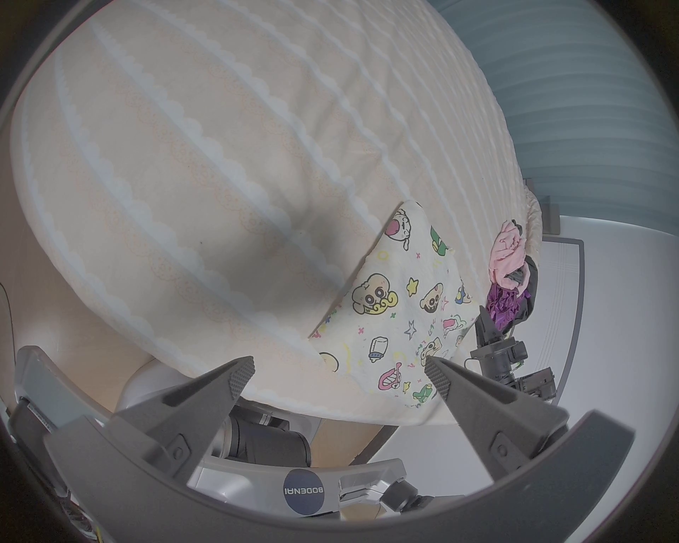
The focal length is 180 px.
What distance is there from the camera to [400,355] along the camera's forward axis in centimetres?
21.1

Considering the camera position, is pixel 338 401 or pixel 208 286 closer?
pixel 208 286

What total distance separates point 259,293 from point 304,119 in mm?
177

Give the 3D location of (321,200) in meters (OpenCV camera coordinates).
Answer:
(-0.017, -0.070, 0.174)

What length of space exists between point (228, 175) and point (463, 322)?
1.348 ft

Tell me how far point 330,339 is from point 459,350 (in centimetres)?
44.5

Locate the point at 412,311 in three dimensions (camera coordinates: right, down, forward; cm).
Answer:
(8.8, 4.8, 20.7)

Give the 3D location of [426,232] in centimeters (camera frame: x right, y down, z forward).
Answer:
(10.5, -4.7, 20.5)

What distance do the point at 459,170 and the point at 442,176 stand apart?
8.0cm

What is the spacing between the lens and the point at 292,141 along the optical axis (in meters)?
0.150

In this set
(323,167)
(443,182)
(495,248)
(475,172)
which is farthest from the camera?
(495,248)

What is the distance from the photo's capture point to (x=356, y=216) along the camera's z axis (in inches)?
7.73

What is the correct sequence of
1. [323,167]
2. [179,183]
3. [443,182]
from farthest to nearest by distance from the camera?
[443,182], [323,167], [179,183]

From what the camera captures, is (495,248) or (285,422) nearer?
(285,422)

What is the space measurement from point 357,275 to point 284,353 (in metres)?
0.111

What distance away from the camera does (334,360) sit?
0.569 feet

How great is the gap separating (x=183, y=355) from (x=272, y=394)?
103 millimetres

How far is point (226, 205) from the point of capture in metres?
0.132

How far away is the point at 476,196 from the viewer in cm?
35.4

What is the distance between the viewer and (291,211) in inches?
6.31

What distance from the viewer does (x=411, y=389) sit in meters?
0.241

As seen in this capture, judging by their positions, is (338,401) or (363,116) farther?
(338,401)

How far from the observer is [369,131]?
0.618 ft
